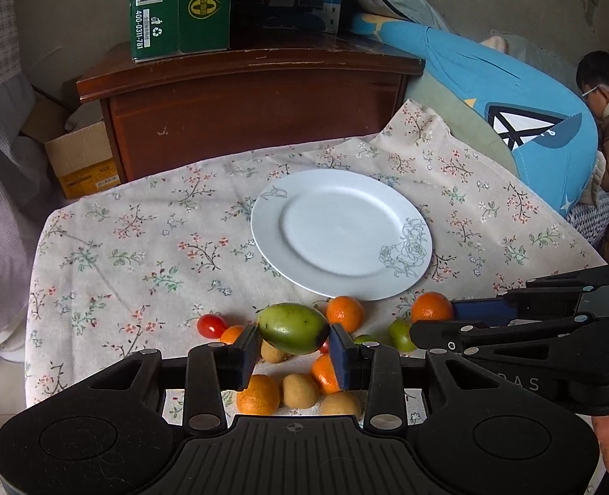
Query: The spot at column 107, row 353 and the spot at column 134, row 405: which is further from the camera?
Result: spot at column 107, row 353
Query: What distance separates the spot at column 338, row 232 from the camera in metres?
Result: 0.342
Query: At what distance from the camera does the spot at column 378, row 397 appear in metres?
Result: 0.070
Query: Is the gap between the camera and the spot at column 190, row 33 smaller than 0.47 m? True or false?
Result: True.
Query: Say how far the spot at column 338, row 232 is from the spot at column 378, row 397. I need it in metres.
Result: 0.278
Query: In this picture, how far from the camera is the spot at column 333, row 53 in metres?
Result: 0.348
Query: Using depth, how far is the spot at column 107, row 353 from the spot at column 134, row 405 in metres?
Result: 0.212
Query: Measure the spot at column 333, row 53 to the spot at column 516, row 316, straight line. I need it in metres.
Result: 0.364
